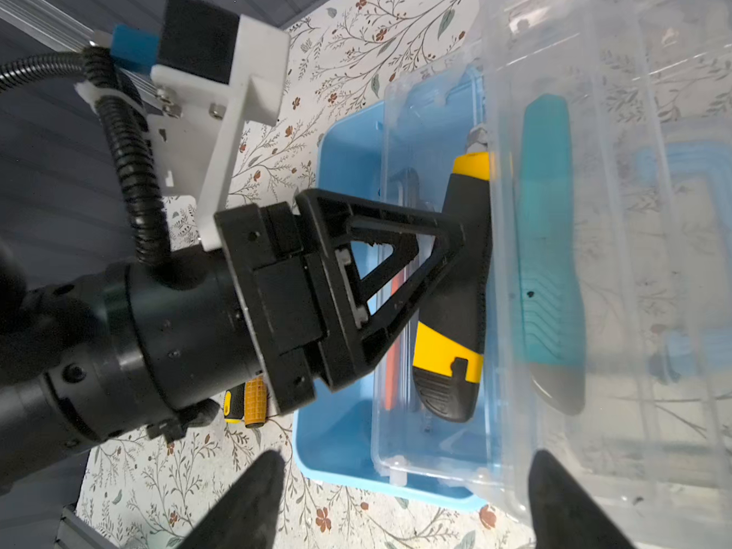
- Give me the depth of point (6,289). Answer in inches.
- It's roughly 4.6in from the lens.
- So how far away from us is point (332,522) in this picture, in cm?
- Estimated at 32.6cm.
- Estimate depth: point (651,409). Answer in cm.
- Its depth is about 19.8cm.
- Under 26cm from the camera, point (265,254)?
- Yes.
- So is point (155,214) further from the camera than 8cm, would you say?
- Yes.
